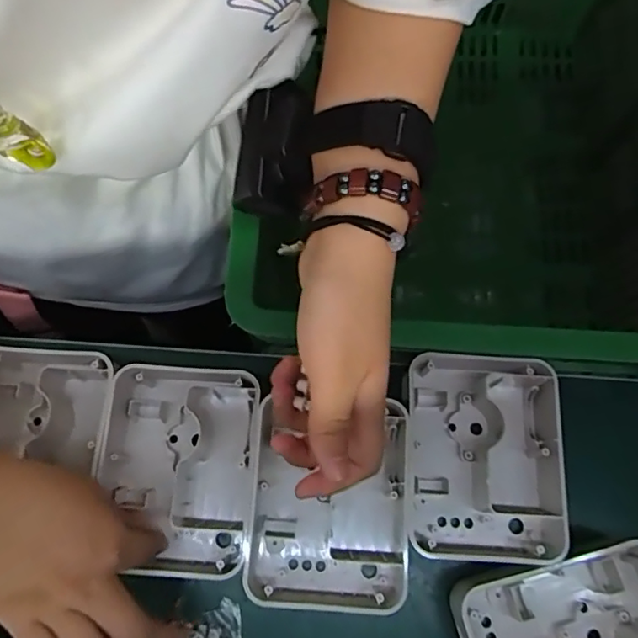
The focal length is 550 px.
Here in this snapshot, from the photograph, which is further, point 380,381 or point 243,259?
point 243,259

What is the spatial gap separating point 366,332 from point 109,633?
20.5cm

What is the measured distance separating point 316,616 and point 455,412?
0.544 feet

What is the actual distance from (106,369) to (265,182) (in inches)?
7.12

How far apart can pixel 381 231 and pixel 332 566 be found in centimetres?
23.7

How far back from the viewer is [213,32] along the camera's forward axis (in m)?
0.18

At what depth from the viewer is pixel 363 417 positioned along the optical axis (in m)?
0.26

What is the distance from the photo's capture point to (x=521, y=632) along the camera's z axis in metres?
0.35

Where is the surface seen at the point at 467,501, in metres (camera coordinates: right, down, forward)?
(0.102, 0.125, 0.379)

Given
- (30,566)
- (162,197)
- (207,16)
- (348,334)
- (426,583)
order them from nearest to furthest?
(207,16)
(348,334)
(30,566)
(162,197)
(426,583)

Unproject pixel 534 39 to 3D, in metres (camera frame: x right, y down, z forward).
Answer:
(0.349, -0.454, 0.899)

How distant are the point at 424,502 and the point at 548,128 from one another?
0.72m

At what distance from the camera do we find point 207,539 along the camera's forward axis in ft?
1.23

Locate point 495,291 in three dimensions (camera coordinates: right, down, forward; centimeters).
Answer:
(25.7, -4.0, 80.8)

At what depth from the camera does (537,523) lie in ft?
1.22

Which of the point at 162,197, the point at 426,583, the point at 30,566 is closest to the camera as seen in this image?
the point at 30,566

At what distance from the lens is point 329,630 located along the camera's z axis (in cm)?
36.5

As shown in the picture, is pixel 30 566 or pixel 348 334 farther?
pixel 30 566

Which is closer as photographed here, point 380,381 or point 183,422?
point 380,381

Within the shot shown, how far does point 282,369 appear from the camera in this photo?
0.940 ft

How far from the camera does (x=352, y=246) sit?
24.2cm

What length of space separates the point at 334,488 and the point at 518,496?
17.5cm

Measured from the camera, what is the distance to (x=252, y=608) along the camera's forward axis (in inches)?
14.34
